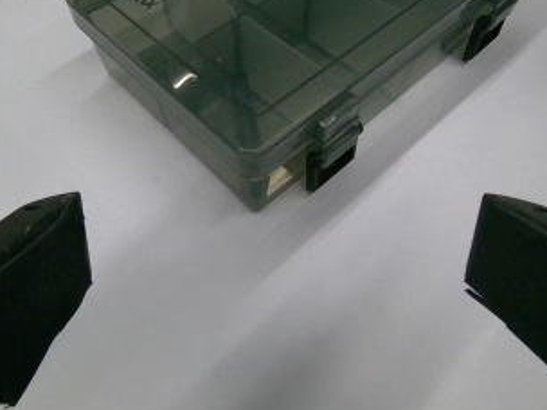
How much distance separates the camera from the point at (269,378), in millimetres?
139 mm
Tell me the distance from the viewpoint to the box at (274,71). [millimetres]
153 mm
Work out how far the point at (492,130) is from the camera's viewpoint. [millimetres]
193 mm
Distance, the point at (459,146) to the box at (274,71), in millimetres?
97 mm
